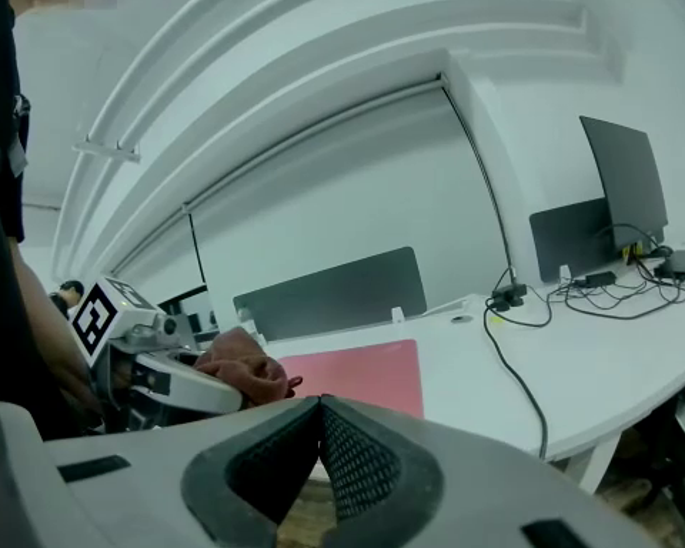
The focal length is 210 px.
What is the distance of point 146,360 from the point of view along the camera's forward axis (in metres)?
0.13

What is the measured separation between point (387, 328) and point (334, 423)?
2.192ft

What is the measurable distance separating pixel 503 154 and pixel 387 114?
23.11 inches

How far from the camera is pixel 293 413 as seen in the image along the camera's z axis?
8.7cm

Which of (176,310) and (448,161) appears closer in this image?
(448,161)

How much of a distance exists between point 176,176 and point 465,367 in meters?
1.74

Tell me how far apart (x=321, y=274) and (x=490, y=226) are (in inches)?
30.85

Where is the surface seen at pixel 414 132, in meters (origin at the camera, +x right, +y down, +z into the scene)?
(0.359, -0.692, 0.946)

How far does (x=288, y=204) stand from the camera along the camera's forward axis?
1146 mm

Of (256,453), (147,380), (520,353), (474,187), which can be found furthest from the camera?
(474,187)

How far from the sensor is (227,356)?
17.6 centimetres

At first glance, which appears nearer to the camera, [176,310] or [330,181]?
[330,181]

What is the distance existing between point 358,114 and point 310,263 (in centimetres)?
83.3

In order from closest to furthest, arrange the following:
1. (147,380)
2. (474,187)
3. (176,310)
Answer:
(147,380) < (474,187) < (176,310)

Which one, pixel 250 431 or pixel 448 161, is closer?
pixel 250 431

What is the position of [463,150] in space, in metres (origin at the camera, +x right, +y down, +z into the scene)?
(0.571, -0.580, 0.894)

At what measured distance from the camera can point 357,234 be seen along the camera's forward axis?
1057 millimetres

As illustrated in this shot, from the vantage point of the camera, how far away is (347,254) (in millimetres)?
1076

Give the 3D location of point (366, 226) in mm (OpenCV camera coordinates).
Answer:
(115, -232, 1043)

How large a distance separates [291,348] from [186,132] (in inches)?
53.37

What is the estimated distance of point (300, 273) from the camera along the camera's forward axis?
115.4 cm

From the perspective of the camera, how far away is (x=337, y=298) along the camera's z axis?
2.633ft

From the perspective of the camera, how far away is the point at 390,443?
62 millimetres
